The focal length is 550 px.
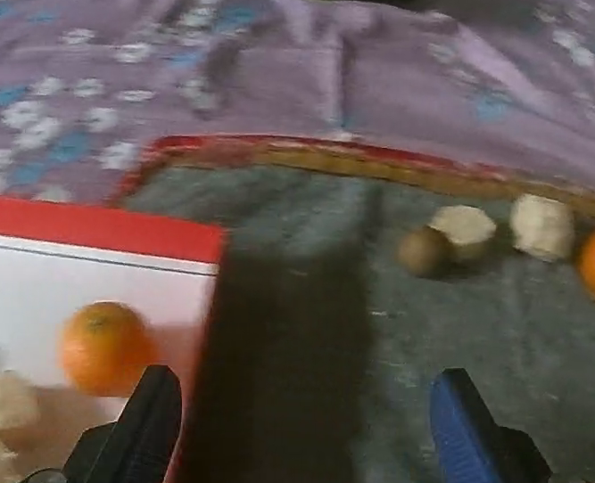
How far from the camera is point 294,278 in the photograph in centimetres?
22.7

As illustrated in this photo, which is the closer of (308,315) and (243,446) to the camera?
(243,446)

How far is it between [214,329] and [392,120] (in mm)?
164

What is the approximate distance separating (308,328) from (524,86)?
0.769ft

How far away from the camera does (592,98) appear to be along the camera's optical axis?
0.35 meters

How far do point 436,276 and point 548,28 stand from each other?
307 millimetres

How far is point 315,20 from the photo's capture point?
14.41 inches

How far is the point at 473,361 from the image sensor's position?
8.26 inches

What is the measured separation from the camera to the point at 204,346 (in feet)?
0.62

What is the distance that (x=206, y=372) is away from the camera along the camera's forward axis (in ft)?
0.65

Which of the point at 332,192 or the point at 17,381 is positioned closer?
the point at 17,381

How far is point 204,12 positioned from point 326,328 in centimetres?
27.2

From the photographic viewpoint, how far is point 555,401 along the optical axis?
0.20 meters

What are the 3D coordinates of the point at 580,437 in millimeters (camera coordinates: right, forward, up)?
(113, 190, -79)

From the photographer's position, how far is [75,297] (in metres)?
0.21

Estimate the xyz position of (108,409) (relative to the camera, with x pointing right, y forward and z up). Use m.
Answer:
(-0.067, 0.180, -0.059)

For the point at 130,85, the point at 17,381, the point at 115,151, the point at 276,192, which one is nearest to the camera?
the point at 17,381

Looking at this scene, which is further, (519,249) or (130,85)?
(130,85)

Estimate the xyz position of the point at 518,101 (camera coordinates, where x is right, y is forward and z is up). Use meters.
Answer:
(0.143, 0.329, 0.092)

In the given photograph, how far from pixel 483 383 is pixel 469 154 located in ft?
0.43

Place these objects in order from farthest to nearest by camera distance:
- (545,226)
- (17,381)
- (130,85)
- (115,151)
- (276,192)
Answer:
(130,85), (115,151), (276,192), (545,226), (17,381)

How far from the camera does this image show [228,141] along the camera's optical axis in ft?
0.89

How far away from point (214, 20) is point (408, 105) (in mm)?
158
